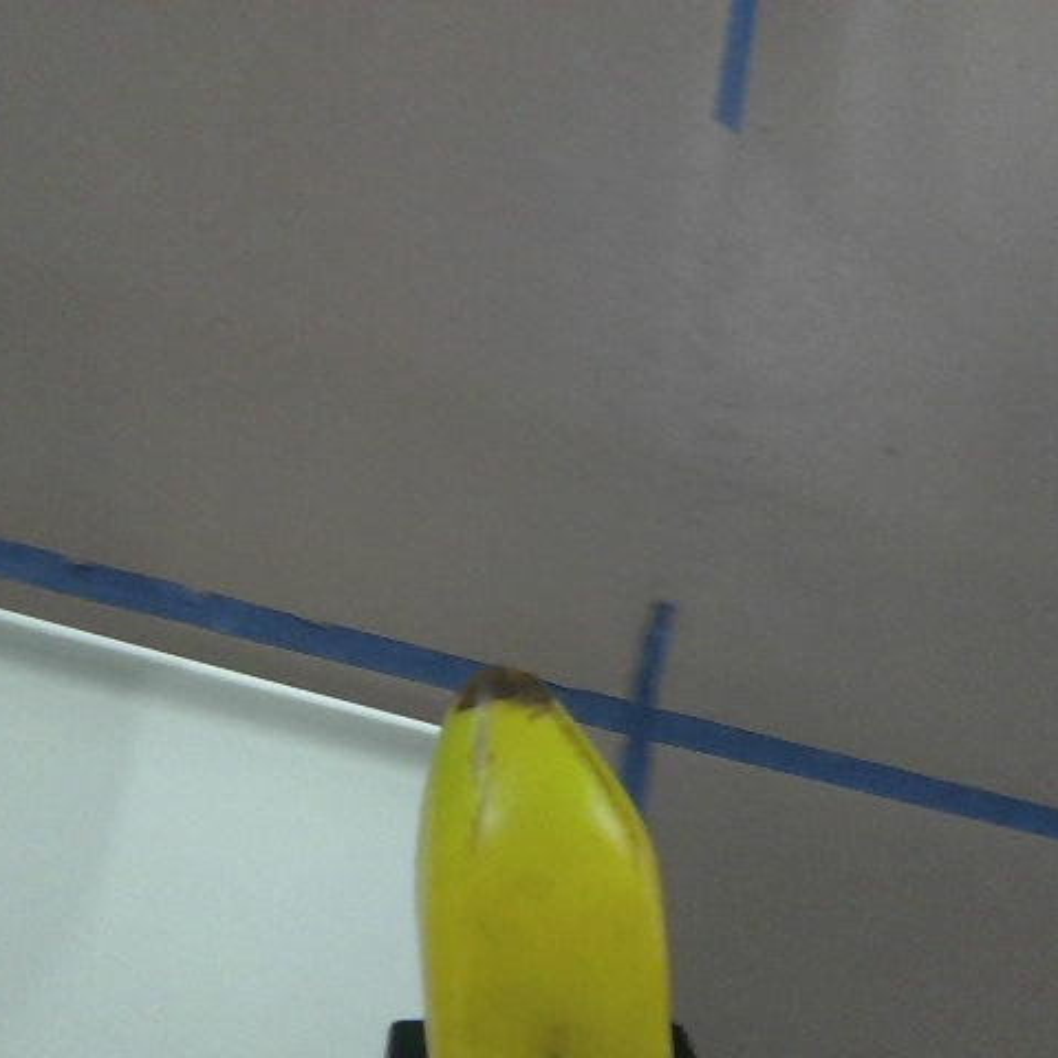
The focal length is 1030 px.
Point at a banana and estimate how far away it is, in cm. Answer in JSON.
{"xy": [543, 942], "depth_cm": 12.8}
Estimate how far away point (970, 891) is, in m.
0.345
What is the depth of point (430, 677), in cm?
29.9
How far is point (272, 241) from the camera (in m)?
0.305
